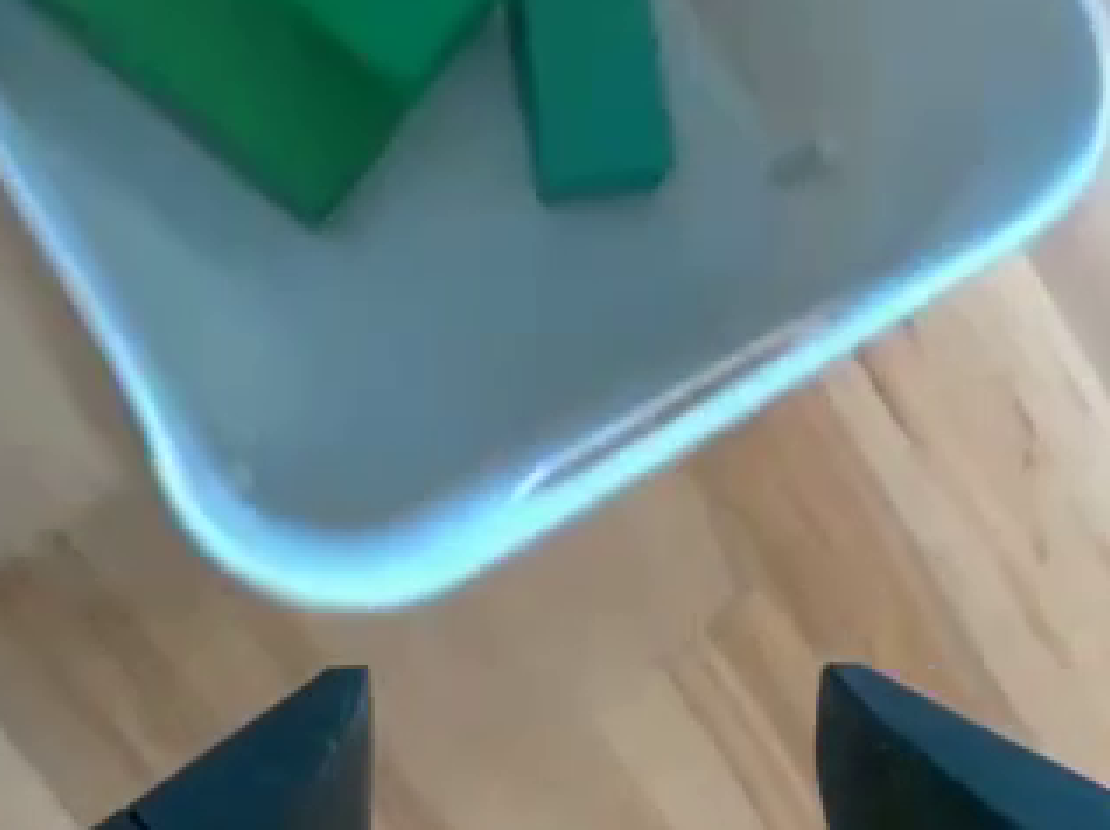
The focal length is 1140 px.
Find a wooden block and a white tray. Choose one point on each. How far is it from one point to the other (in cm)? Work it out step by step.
Wooden block: at (586, 36), depth ≈ 20.8 cm
White tray: at (414, 376), depth ≈ 21.8 cm
Gap across the image ≈ 6.9 cm
Depth gap = 21.8 - 20.8 = 1.0 cm
Straight-line distance = √(gap across the image² + depth gap²) = √(6.9² + 1.0²) = 7.0 cm
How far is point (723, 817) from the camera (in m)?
0.234
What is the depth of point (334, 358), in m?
0.215
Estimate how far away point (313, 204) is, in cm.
19.8
